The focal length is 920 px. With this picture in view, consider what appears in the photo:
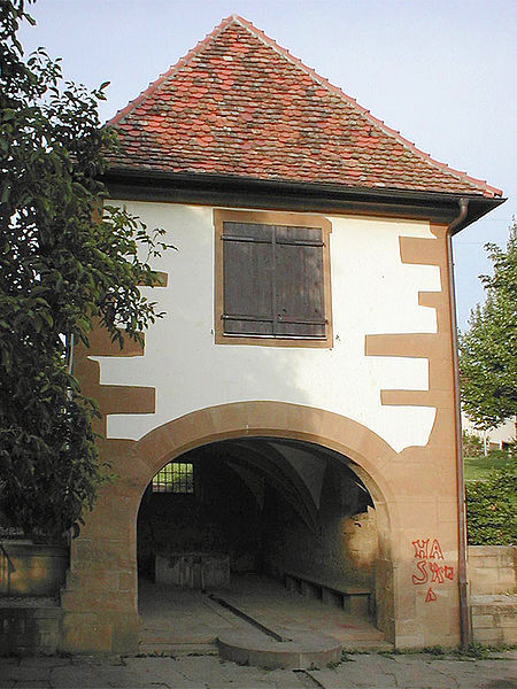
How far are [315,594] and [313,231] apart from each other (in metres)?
5.99

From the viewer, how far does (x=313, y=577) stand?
564 inches

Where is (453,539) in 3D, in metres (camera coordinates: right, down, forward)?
(2.29, 2.29, 10.76)

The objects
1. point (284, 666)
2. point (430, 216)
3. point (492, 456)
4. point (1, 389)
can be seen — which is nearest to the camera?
point (1, 389)

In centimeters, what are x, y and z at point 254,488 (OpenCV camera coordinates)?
(-8, 279, 1770)

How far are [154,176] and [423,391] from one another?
405cm

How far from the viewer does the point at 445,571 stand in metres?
10.7

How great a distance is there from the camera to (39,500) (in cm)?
707

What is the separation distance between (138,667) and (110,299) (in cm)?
412

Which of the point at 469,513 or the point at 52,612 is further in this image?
the point at 469,513

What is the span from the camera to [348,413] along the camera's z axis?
424 inches

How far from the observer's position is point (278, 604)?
1355 cm

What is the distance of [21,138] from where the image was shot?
20.8 ft

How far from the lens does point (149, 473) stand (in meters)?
10.2

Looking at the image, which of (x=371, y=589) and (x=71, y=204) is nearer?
(x=71, y=204)

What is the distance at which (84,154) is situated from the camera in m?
8.13

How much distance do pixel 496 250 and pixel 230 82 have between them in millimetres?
9346

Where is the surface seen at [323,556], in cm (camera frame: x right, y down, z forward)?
(100, 327, 1412)

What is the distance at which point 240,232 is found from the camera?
1083 cm

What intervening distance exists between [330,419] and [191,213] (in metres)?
2.92

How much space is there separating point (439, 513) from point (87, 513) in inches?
160

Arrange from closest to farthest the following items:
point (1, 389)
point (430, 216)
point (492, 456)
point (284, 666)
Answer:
point (1, 389) → point (284, 666) → point (430, 216) → point (492, 456)

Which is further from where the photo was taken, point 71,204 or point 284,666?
point 284,666
